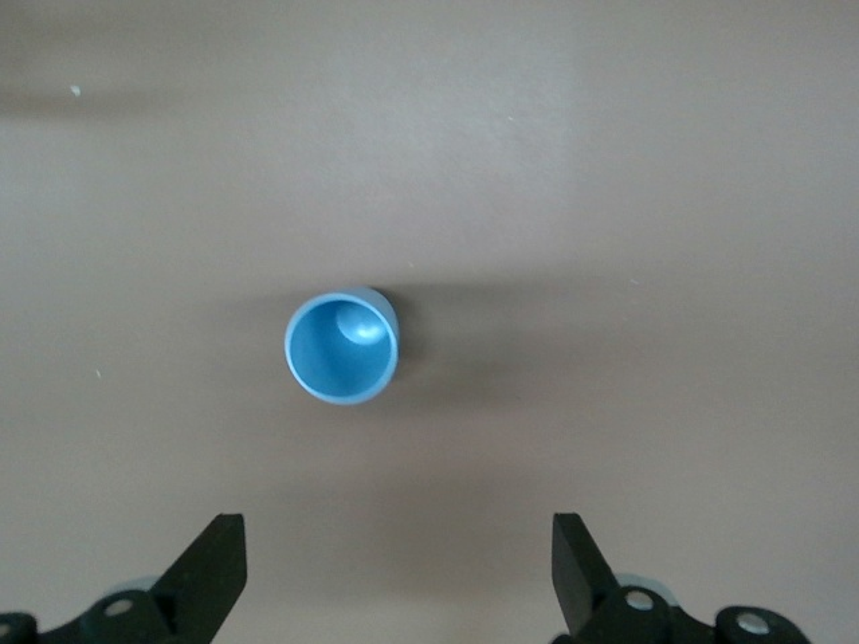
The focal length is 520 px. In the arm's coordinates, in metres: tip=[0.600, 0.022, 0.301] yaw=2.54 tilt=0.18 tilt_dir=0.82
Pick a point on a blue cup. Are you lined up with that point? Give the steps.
Blue cup: at (341, 342)
Going straight down, the gripper lands at: (431, 304)
Offset right in the image ≈ -0.080 m
Offset up in the image ≈ -0.030 m
Image right, in the arm's axes = (cos(yaw), sin(yaw)) = (cos(2.54), sin(2.54)) = (-0.824, 0.566)
Image up, in the arm's axes = (-sin(yaw), cos(yaw)) = (-0.566, -0.824)
Move = offset right · image right + offset up · image up = -0.080 · (-0.824, 0.566) + (-0.030) · (-0.566, -0.824) = (0.083, -0.021) m
Goal = tip + move = (0.600, 0.022) + (0.083, -0.021) = (0.683, 0.001) m
Length of the move = √(0.083² + (-0.021)²) = 0.086 m
Lined up (within 0.02 m)? 0.086 ≥ 0.02, so no
